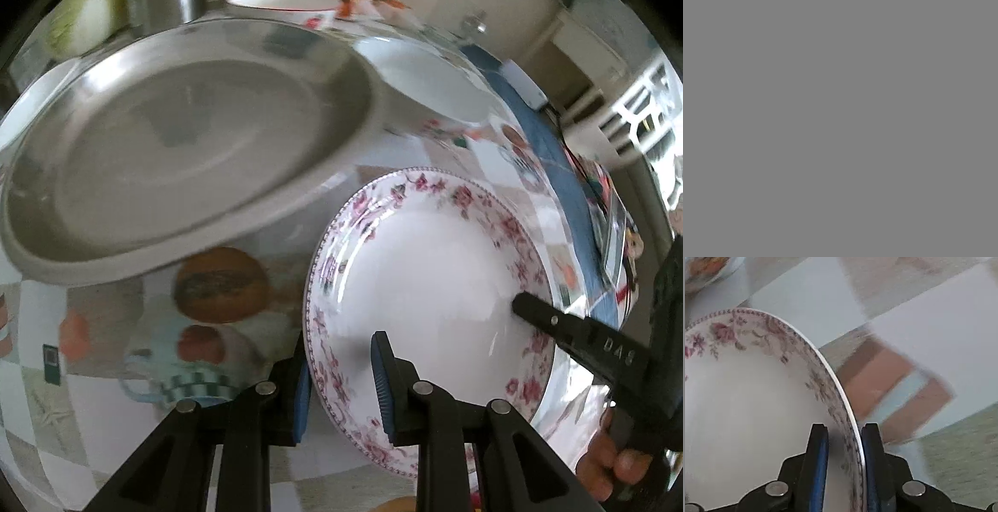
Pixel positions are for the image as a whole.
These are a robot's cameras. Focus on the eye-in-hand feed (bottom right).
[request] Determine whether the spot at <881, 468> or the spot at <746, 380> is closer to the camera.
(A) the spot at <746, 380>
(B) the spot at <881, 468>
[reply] B
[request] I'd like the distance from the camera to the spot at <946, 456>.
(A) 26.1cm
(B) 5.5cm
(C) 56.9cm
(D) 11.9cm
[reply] D
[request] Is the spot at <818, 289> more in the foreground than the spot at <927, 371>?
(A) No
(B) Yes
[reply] A
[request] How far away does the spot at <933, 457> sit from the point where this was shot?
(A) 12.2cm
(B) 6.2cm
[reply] A
